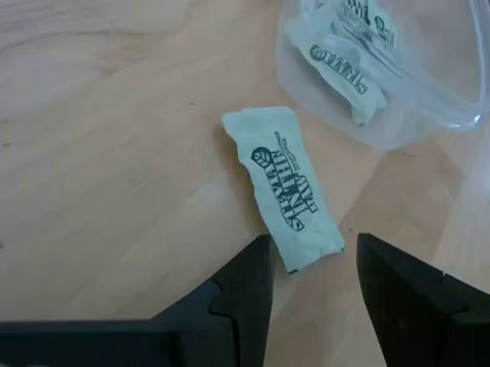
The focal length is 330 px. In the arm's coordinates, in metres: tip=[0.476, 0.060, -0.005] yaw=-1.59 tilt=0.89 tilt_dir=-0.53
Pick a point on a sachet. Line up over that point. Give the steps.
Sachet: at (284, 189)
Spot straight below the gripper: (308, 245)
Error right in the picture ≈ -0.009 m
Error up in the picture ≈ 0.018 m
Picture right, in the arm's axes = (cos(yaw), sin(yaw)) = (cos(-1.59), sin(-1.59)) = (-0.019, -1.000)
Picture up, in the arm's axes = (-sin(yaw), cos(yaw)) = (1.000, -0.019)
Move = error right * picture right + error up * picture up = -0.009 * (-0.019, -1.000) + 0.018 * (1.000, -0.019) = (0.018, 0.009) m
Goal = tip + move = (0.476, 0.060) + (0.018, 0.009) = (0.494, 0.069) m
Distance to move = sqrt(0.018^2 + 0.009^2) = 0.02012 m
Lined up to begin with (within 0.02 m)? 0.02012 >= 0.02, so no
